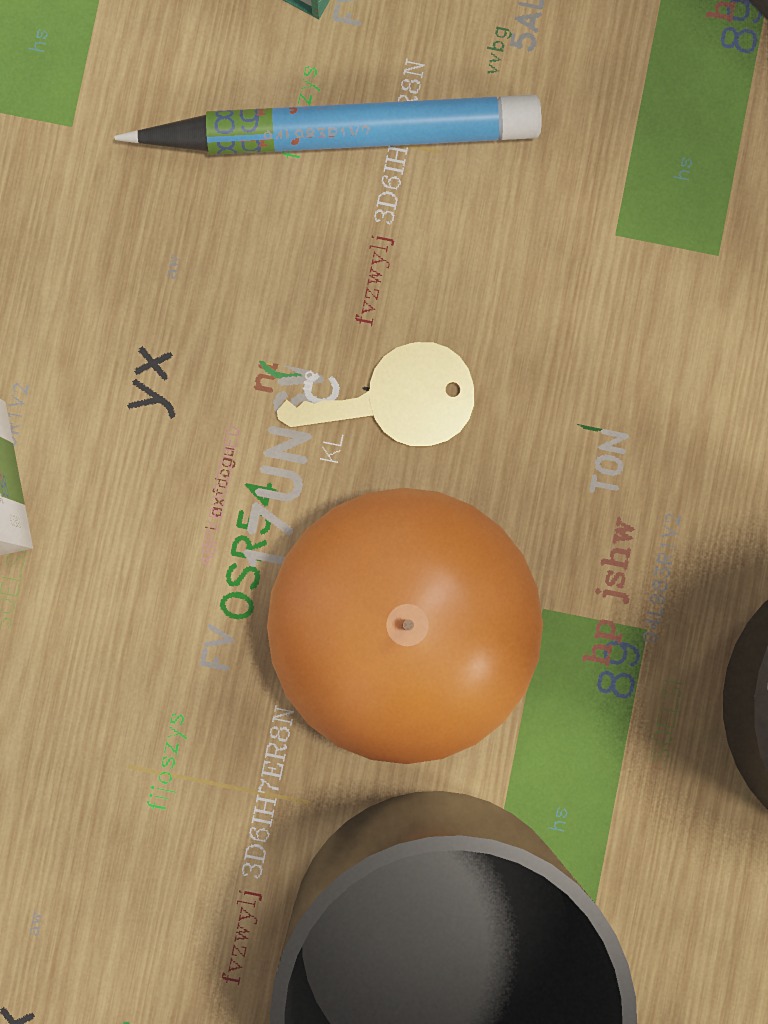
Check which of the point at [393, 681] and the point at [419, 269] is farther from the camera.
Answer: point at [419, 269]
Less than 100 cm from the camera: is that where the key @ [402, 397] is?
Answer: Yes
Range to the marker @ [349, 125] (centimetres)?
Answer: 48.2
